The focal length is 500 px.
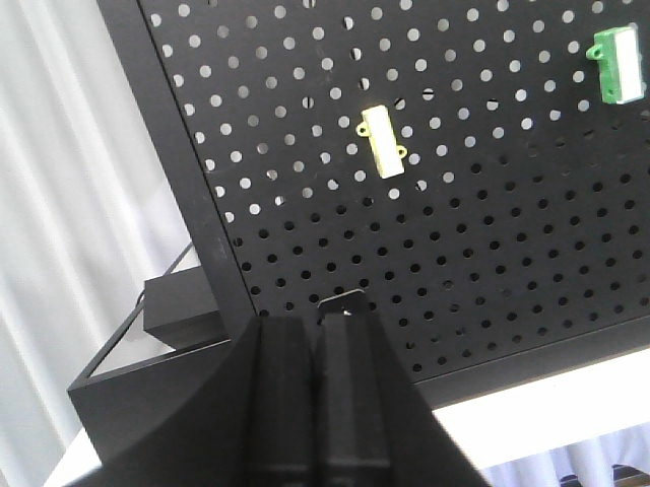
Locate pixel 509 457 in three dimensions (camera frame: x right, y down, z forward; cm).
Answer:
(11.1, 13.5, 28.8)

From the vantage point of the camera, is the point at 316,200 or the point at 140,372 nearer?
the point at 316,200

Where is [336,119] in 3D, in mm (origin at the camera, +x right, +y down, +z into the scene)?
(12, -55, 268)

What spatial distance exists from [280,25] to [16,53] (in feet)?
2.859

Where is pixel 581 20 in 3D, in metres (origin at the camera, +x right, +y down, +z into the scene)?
(0.137, -0.103, 0.259)

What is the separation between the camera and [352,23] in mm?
256

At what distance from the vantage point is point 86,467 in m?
0.369

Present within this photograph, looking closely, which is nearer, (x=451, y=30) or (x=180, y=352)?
(x=451, y=30)

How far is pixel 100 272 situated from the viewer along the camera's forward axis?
101.4 cm

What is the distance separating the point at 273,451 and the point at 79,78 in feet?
3.299

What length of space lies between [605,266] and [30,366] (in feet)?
3.607

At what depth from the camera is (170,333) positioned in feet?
1.133

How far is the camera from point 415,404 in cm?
7.8

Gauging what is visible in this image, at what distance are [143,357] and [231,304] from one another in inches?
4.08

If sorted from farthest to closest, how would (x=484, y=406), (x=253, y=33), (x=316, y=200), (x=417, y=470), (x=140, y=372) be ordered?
(x=140, y=372) → (x=484, y=406) → (x=316, y=200) → (x=253, y=33) → (x=417, y=470)

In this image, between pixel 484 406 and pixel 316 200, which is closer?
pixel 316 200

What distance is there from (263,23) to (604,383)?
281mm

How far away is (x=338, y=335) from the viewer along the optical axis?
98 millimetres

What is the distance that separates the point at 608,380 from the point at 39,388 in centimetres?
109.4

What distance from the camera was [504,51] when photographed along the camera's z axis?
261mm

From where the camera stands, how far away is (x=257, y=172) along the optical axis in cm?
27.4

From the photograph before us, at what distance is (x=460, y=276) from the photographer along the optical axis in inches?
11.42

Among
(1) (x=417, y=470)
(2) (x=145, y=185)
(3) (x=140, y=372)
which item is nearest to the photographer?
(1) (x=417, y=470)
